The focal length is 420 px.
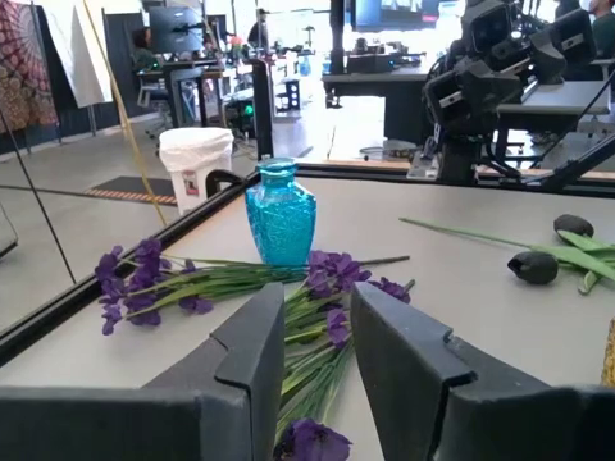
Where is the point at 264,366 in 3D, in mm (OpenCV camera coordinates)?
(-7, 23, 69)

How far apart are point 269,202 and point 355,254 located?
0.142 m

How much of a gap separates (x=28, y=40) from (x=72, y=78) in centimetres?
61.6

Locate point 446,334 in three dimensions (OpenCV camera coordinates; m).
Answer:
(0.025, 0.019, 0.076)

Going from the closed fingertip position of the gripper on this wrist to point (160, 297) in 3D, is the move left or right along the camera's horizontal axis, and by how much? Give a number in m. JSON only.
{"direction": "left", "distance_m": 0.151}

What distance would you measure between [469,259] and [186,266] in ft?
1.077

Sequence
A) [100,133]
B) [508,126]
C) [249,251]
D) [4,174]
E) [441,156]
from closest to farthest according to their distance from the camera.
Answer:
[249,251] → [441,156] → [508,126] → [4,174] → [100,133]

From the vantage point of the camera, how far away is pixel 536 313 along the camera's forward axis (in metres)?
0.406

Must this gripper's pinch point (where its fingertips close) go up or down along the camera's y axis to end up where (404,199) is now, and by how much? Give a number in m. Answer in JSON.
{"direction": "up", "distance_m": 0.071}

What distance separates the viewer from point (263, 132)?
3.375m

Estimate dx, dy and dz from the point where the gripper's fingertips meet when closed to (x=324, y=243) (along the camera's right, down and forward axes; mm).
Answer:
(19, -2, 442)

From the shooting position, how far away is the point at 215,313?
0.420 metres

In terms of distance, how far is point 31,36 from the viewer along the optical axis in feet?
14.932

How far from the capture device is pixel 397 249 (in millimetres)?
533

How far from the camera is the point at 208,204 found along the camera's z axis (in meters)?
0.674

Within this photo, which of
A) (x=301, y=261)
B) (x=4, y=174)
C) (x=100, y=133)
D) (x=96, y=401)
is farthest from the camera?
(x=100, y=133)

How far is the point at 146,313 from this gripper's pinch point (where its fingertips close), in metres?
0.342

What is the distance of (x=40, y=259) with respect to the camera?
2.374m

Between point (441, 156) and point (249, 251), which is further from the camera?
point (441, 156)

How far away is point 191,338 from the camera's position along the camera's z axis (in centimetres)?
38.5

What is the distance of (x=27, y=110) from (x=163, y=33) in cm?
209.7

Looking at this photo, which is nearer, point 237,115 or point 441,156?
point 441,156

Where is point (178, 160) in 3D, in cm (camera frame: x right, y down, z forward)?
(-78.0, -42.2, 246.1)

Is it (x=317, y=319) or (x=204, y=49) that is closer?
(x=317, y=319)

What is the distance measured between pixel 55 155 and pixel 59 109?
741 millimetres

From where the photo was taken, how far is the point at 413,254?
20.51 inches

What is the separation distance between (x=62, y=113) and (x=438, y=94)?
18.754 feet
